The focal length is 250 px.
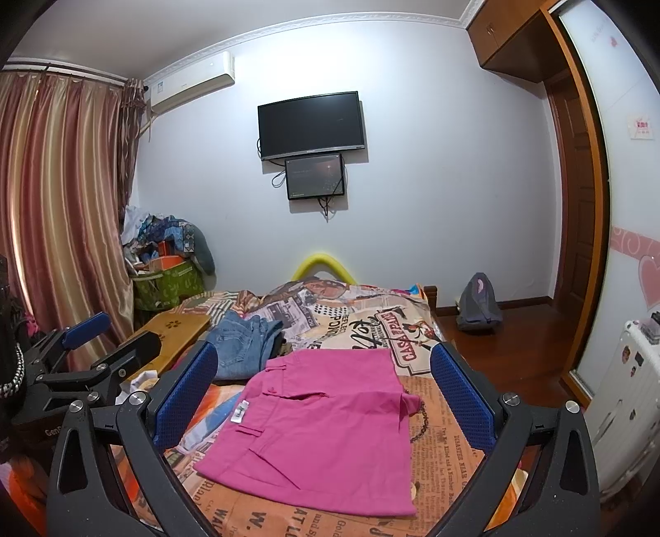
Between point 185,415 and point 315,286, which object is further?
point 315,286

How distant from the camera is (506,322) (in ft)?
5.030

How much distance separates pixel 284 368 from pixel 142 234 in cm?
183.9

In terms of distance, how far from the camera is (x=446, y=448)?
32.2 cm

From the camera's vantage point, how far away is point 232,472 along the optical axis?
248 mm

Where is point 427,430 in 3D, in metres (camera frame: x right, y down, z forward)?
(0.193, 0.284, 0.372)

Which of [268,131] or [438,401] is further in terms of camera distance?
[268,131]

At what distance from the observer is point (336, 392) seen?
0.457m

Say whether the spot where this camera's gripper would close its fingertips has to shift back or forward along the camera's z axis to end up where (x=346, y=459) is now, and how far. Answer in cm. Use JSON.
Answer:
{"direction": "forward", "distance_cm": 16.2}

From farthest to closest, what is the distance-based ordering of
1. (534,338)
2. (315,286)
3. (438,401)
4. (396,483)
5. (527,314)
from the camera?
1. (527,314)
2. (534,338)
3. (315,286)
4. (438,401)
5. (396,483)

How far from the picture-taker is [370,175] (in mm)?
1597

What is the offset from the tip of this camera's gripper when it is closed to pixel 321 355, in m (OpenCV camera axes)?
(-0.003, 0.159, 0.463)

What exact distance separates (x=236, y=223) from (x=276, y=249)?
37.1 centimetres

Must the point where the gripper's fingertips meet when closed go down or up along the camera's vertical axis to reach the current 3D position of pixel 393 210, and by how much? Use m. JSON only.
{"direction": "up", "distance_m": 0.472}

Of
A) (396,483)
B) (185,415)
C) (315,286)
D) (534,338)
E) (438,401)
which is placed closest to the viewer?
(185,415)

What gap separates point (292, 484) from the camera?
23.5 centimetres

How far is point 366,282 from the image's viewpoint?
71.54 inches

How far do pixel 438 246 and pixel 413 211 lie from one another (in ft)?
1.022

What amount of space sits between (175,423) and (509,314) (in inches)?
88.07

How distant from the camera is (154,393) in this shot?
6.8cm

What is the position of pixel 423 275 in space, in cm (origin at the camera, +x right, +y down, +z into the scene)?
(73.1, 0.7, 174.7)

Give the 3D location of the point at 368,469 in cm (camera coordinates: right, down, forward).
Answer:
(6.5, 27.1, 27.4)

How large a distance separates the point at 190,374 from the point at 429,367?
1.934ft

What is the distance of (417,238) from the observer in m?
1.678

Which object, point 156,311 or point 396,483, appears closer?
point 396,483

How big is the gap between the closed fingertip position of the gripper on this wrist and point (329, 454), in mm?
278

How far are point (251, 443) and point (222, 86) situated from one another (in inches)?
87.82
